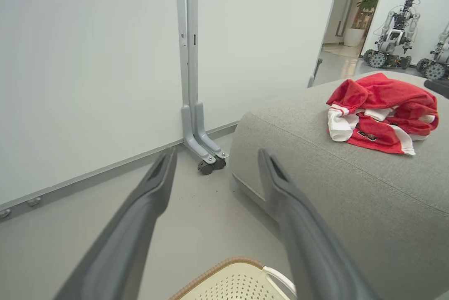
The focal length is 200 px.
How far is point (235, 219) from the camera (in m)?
0.666
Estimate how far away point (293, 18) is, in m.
1.012
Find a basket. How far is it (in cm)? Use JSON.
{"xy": [238, 280], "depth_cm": 44.2}
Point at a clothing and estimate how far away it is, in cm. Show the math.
Pixel: (382, 111)
Edge pixels: (374, 149), (390, 79)
Apparent size = √((390 - 374)² + (149 - 79)²) = 72 px
Real size ≈ 15.1 cm
Depth = focal length × real size / apparent size = 200 × 15.1 / 72 = 41.9 cm
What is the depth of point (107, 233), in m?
0.062
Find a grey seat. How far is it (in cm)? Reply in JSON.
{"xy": [395, 202], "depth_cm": 34.4}
